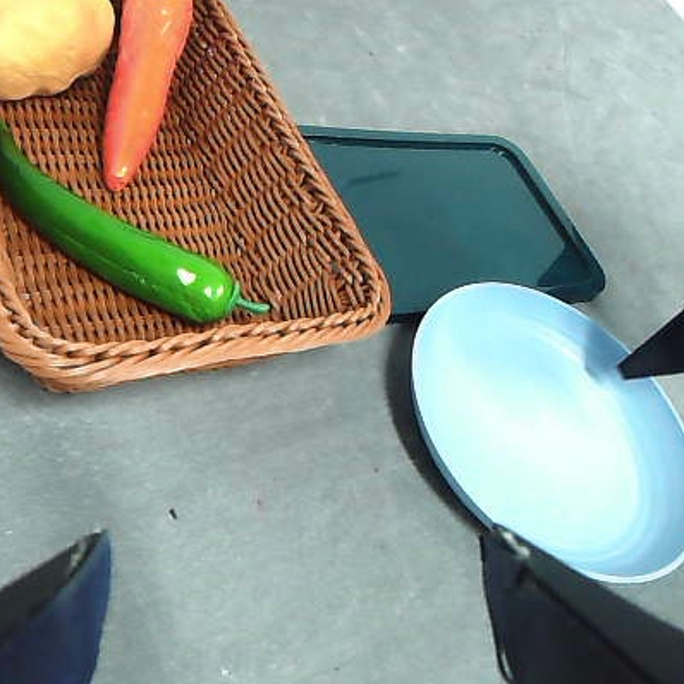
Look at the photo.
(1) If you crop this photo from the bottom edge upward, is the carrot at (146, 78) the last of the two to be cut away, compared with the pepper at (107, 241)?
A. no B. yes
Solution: B. yes
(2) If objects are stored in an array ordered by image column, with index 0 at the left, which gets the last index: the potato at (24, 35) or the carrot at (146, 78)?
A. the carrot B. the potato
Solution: A. the carrot
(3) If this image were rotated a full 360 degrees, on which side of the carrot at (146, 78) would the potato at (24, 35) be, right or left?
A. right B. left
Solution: B. left
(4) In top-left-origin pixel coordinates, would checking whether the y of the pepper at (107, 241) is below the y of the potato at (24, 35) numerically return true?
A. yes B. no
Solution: B. no
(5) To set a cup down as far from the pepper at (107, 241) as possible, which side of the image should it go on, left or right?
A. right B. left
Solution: A. right
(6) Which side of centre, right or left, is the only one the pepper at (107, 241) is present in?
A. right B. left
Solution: B. left
